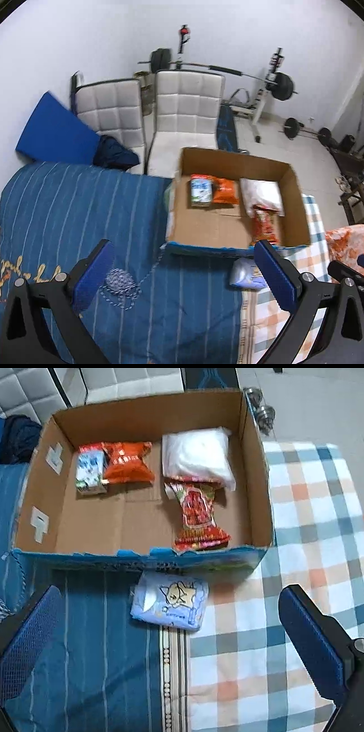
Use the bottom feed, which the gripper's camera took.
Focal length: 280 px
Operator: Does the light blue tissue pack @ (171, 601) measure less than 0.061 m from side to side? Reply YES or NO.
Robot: NO
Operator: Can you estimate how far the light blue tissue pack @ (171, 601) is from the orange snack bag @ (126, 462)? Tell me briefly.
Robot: Straight-line distance, the orange snack bag @ (126, 462) to the light blue tissue pack @ (171, 601): 0.225 m.
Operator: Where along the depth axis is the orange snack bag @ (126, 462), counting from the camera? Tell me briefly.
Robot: The orange snack bag @ (126, 462) lies at roughly 0.431 m from the camera.
